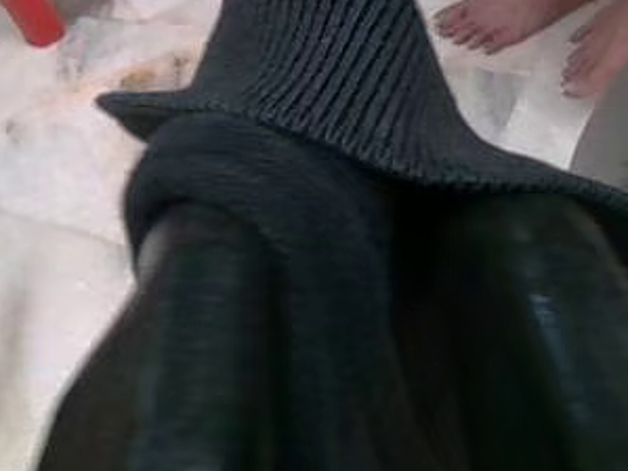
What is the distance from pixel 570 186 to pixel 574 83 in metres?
0.91

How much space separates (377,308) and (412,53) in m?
0.03

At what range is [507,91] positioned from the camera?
98.0cm

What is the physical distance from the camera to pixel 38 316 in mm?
1019

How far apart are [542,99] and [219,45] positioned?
36.01 inches

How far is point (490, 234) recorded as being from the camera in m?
0.08

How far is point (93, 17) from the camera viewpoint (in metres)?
1.17

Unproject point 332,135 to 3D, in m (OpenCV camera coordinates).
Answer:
(0.002, -0.010, 0.085)

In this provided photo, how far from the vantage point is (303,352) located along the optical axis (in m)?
0.08

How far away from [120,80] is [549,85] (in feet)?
1.79

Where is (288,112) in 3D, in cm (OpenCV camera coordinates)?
(-0.3, -1.2, 8.5)

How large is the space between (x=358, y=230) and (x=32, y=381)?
0.98m

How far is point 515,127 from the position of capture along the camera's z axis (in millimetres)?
962

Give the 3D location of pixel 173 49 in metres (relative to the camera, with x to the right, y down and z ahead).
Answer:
(-0.187, -0.248, 1.116)

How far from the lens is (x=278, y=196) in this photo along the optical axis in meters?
0.08

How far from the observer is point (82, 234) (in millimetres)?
1045

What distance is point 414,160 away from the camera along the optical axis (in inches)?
3.41
